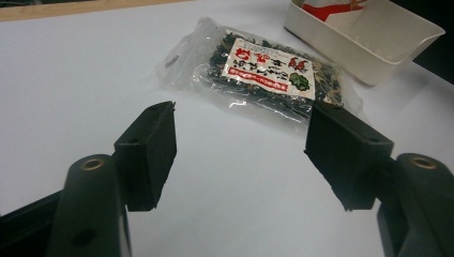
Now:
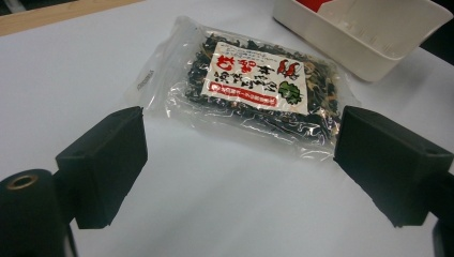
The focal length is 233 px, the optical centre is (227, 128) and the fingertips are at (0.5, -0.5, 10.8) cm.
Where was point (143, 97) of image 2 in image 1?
[170, 74]
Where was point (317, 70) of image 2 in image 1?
[324, 68]
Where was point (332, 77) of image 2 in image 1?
[337, 76]
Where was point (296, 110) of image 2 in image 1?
[304, 96]
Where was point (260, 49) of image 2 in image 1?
[274, 48]
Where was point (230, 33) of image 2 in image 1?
[247, 34]
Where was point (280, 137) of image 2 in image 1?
[289, 117]
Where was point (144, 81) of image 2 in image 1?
[170, 62]
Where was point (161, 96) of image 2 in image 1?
[186, 74]
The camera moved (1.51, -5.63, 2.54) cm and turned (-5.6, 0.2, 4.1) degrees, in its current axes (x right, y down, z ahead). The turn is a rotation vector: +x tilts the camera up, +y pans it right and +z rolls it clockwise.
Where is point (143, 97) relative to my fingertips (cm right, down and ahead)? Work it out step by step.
Same point in image 1: (170, 74)
Lens distortion: small
Without the rotation = (170, 74) rotated by (5.6, -0.2, -4.1) degrees = (163, 54)
Parallax in y = 54 - 97 = -43 px
Pixels from centre = 54 - 128 = -74 px
Depth = (focal length * move down - pixels from centre * move ahead) / parallax = (233 * (-5.63) - (-74) * 2.54) / (-43) = (-1311.79 - (-187.96)) / (-43) = -1123.83 / (-43) = 26.1 cm
Right of the camera = (x - centre x) * depth / focal length = (143 - 227) * 26.1 / 233 = -9.4 cm
Down from the camera = (y - centre y) * depth / focal length = (97 - 128) * 26.1 / 233 = -3.5 cm
Offset = (right, down, depth) - fingertips = (-9.4, -3.5, 26.1) - (0.5, -0.5, 10.8) = (-9.9, -3.0, 15.3) cm
If I closed now, would that point be between the fingertips? no
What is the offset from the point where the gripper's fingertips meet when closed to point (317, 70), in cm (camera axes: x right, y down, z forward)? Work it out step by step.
Same point in image 1: (324, 68)
Lens distortion: small
Without the rotation = (324, 68) rotated by (5.6, -0.2, -4.1) degrees = (321, 36)
Parallax in y = 36 - 70 = -34 px
Pixels from centre = 36 - 128 = -92 px
Depth = (focal length * move down - pixels from centre * move ahead) / parallax = (233 * (-5.63) - (-92) * 2.54) / (-34) = (-1311.79 - (-233.68)) / (-34) = -1078.11 / (-34) = 31.7 cm
Right of the camera ≈ 12.4 cm
Down from the camera ≈ -8.1 cm
Offset = (right, down, depth) - fingertips = (12.4, -8.1, 31.7) - (0.5, -0.5, 10.8) = (11.9, -7.6, 20.9) cm
If I closed now, would that point be between the fingertips? no
